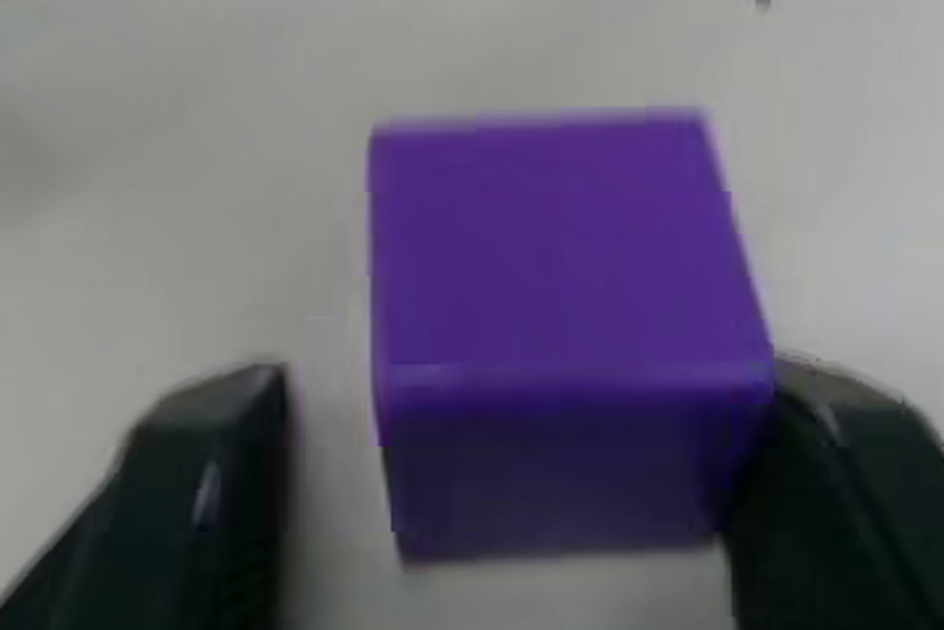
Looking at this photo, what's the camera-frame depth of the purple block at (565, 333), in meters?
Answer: 0.075 meters
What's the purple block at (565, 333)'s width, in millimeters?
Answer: 28 millimeters
